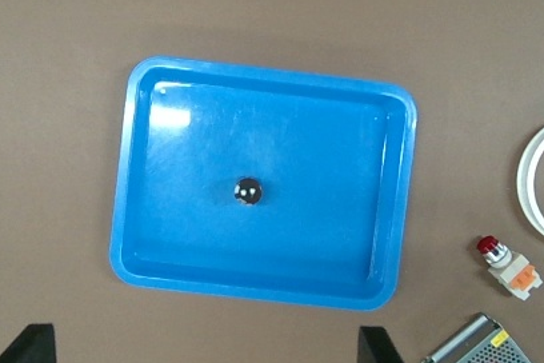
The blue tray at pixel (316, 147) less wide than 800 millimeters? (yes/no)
Yes
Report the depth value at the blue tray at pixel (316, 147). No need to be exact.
Approx. 622 millimeters
